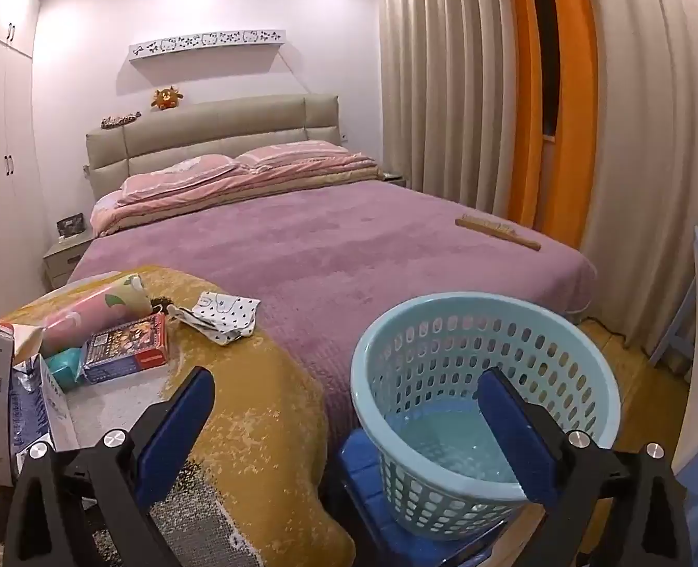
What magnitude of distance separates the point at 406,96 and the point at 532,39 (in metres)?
1.176

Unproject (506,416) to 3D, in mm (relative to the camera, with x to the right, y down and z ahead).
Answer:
(50, 42, 87)

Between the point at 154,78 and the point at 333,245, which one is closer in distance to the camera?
the point at 333,245

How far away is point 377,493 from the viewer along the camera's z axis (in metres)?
0.379

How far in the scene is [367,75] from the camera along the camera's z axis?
236.2 cm

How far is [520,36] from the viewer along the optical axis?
1.207m

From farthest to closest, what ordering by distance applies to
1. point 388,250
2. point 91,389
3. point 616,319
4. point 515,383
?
point 616,319
point 388,250
point 515,383
point 91,389

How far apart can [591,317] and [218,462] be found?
1.899 meters

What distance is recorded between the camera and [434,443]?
0.403 metres

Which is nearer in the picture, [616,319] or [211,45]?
[616,319]

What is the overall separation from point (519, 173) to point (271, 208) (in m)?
1.388

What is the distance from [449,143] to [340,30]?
1.402 metres

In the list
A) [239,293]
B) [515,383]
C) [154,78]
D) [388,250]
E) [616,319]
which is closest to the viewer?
[515,383]

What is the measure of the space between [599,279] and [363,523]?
1.647 m

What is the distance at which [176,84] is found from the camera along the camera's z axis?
66.82 inches

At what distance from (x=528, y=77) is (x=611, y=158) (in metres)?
0.653

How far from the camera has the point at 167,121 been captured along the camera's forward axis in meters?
1.660

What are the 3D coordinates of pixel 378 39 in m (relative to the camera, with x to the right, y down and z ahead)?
(0.262, -2.185, 2.243)

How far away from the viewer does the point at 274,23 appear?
180.3cm

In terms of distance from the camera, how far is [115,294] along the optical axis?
0.847 feet

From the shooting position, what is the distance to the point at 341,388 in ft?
1.596

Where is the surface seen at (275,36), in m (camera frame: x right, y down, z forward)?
(-0.547, -1.846, 1.810)
